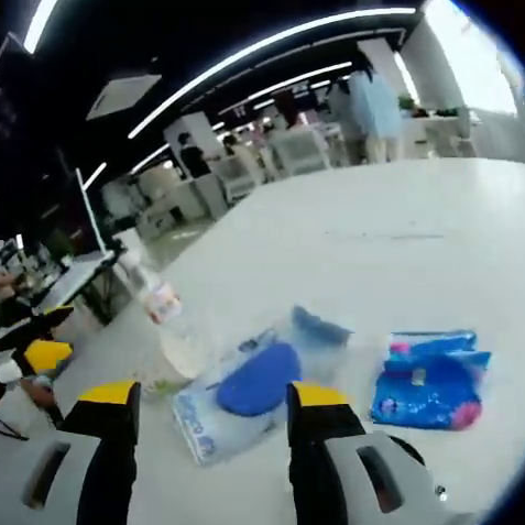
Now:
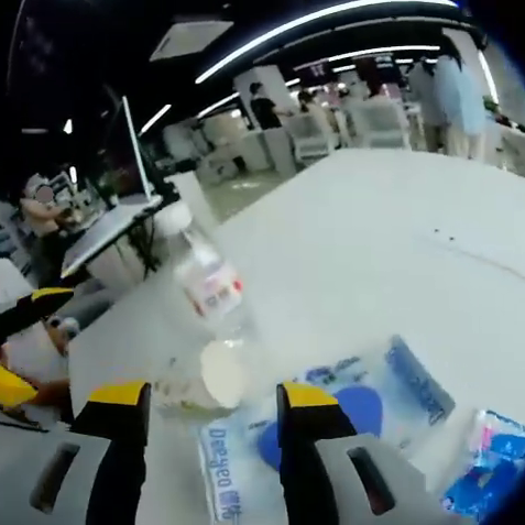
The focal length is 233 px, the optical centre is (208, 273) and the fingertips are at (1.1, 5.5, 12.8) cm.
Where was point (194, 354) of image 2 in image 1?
[158, 350]
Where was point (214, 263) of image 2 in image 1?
[159, 283]
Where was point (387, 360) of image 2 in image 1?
[293, 322]
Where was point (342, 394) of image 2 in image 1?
[265, 352]
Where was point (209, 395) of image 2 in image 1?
[178, 373]
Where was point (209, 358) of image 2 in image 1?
[171, 349]
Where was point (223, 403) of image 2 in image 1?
[188, 376]
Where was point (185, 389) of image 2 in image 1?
[157, 372]
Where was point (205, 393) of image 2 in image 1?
[174, 373]
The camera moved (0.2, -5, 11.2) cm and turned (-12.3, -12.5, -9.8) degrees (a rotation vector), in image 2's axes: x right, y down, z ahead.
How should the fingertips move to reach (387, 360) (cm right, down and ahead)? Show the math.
In image 1: (293, 322)
Lens distortion: too large to triangulate
Estimated depth ≈ 15.5 cm
Right of the camera ≈ 16.5 cm
Down from the camera ≈ 8.0 cm
Offset = (right, down, depth) − fingertips = (16.5, 8.0, 15.5) − (1.1, 5.5, 12.8) = (15.4, 2.5, 2.7) cm
Between the fingers? no
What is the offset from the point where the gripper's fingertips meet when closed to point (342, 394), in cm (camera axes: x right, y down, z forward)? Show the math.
In image 1: (265, 352)
Lens distortion: too large to triangulate
Estimated depth ≈ 15.7 cm
Right of the camera ≈ 11.7 cm
Down from the camera ≈ 10.5 cm
Offset = (right, down, depth) − fingertips = (11.7, 10.5, 15.7) − (1.1, 5.5, 12.8) = (10.6, 5.0, 2.9) cm
Between the fingers? no
